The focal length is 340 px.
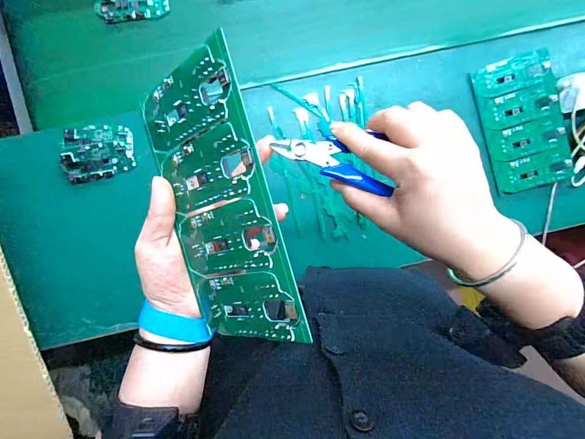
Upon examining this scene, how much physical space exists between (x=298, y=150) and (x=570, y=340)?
240 millimetres

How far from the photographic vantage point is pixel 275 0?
19.02 inches

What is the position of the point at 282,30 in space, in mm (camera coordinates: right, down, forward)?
(-14, -274, 492)

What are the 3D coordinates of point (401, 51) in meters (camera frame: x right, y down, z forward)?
(0.158, -0.243, 0.490)

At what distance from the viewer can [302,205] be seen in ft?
1.645

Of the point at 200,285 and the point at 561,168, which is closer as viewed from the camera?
the point at 200,285

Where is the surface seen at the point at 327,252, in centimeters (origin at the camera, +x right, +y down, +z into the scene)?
(5.3, 4.9, 50.7)

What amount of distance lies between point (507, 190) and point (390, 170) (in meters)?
0.387

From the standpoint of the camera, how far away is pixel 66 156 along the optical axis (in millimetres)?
448

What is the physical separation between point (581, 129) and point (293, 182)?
0.423 m

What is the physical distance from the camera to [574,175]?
1.661 ft

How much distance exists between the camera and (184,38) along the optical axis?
47.7cm

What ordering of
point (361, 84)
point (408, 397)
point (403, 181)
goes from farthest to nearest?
1. point (361, 84)
2. point (408, 397)
3. point (403, 181)

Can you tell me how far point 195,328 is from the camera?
0.924 feet

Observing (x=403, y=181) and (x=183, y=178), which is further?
(x=183, y=178)

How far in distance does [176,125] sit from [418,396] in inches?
11.03

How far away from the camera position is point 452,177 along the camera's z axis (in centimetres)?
23.3

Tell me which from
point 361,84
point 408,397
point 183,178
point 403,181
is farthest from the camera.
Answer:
point 361,84

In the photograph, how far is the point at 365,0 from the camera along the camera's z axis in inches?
19.03

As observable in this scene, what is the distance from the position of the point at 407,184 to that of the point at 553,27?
49.5cm

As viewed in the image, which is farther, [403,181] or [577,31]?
[577,31]

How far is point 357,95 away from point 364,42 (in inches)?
3.15

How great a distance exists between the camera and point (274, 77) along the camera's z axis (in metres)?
0.485
